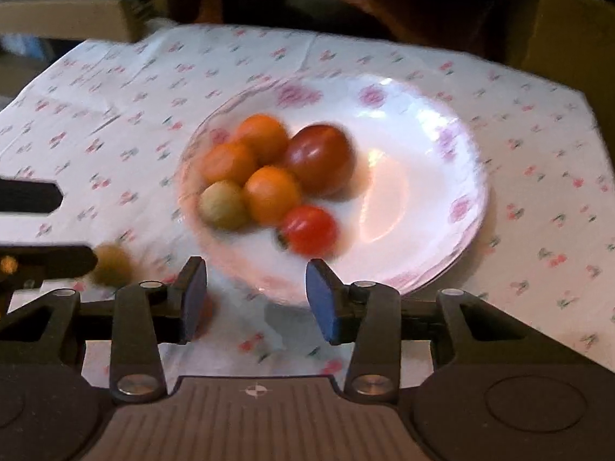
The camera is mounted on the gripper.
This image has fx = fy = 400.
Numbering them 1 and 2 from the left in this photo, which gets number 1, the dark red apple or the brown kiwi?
the brown kiwi

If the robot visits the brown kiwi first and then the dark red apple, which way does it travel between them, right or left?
right

